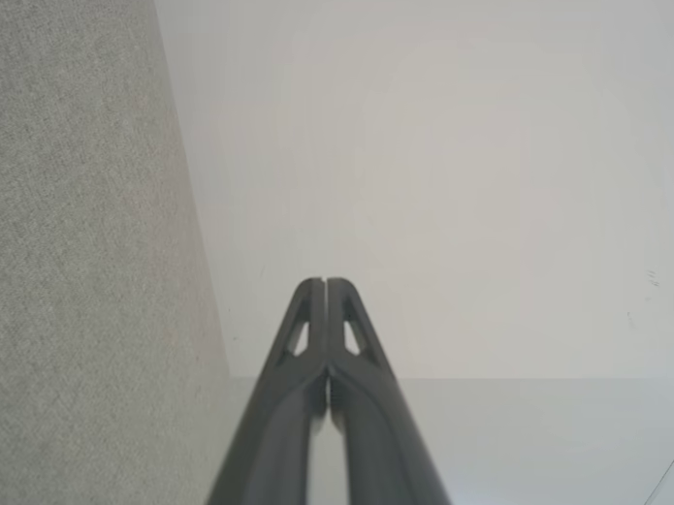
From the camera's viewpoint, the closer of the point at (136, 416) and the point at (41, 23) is the point at (41, 23).
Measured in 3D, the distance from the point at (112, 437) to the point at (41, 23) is 22.1 cm.
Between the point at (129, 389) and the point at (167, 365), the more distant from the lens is the point at (167, 365).
